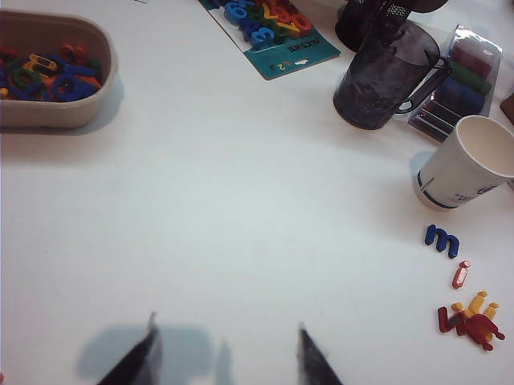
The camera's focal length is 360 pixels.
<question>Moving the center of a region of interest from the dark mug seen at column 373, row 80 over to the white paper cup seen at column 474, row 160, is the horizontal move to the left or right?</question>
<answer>right</answer>
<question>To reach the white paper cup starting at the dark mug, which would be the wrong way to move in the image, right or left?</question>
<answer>left</answer>
